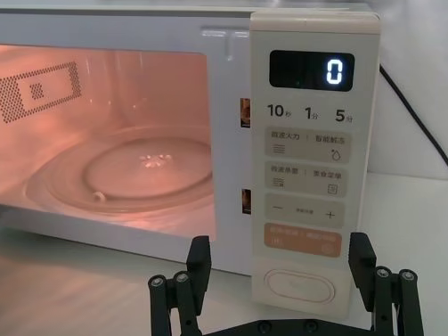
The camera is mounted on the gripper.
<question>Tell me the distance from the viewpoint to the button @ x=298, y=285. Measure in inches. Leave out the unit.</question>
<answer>11.2</answer>
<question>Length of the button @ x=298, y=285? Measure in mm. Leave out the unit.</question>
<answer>57</answer>
